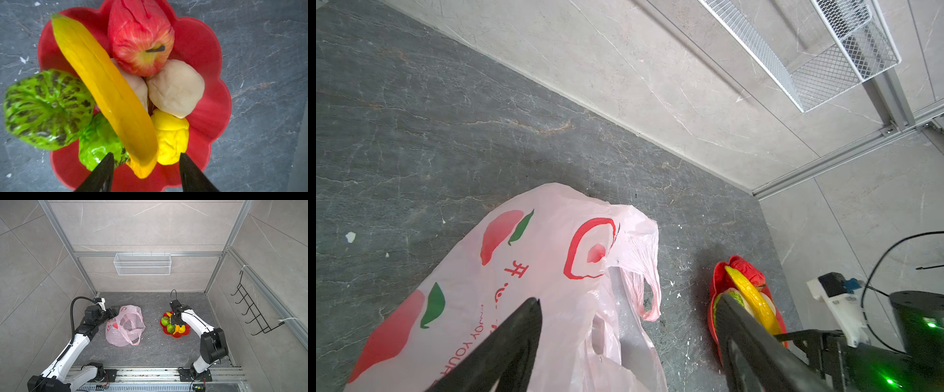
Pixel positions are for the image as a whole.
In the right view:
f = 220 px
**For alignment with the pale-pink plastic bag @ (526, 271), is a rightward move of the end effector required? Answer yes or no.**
No

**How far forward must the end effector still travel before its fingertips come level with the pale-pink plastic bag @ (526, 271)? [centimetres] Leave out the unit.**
7.0

